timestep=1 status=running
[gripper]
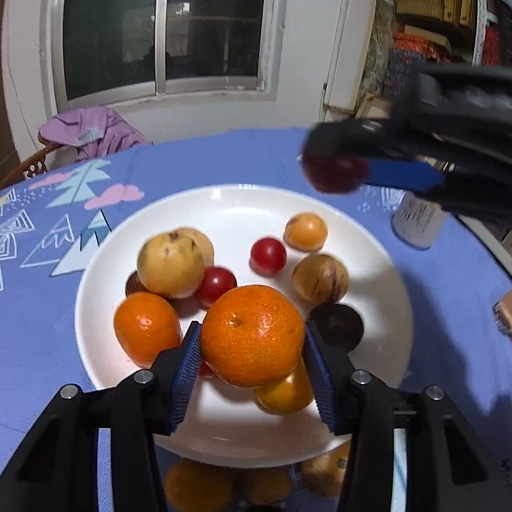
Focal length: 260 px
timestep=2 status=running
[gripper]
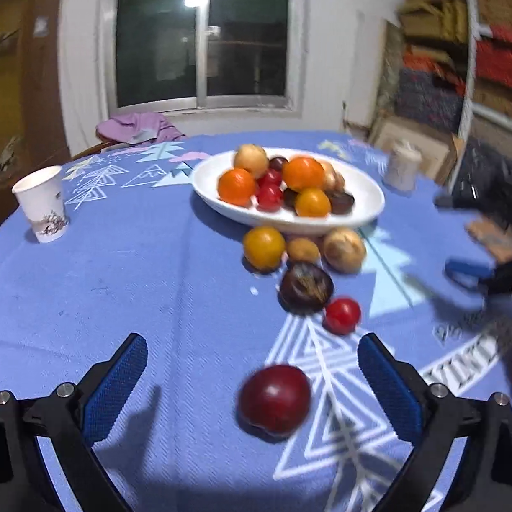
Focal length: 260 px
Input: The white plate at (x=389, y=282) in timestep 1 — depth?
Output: It's 19.8 cm away.
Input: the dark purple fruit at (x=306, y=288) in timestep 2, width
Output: Around 4.3 cm, I'd say.
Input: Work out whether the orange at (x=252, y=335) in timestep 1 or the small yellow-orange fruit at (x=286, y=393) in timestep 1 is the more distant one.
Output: My answer is the small yellow-orange fruit.
